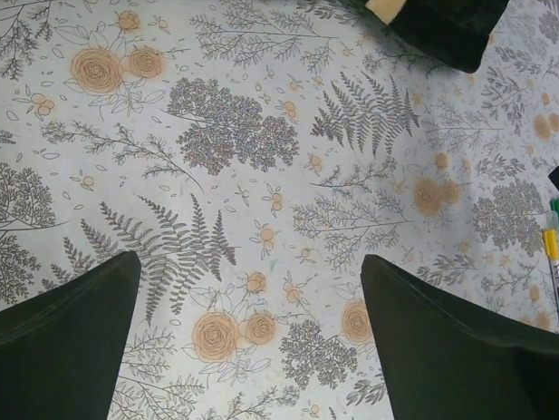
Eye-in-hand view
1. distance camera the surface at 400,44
0.485 m.
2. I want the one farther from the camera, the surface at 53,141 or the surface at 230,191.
The surface at 230,191.
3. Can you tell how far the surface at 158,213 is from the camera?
0.311 m.
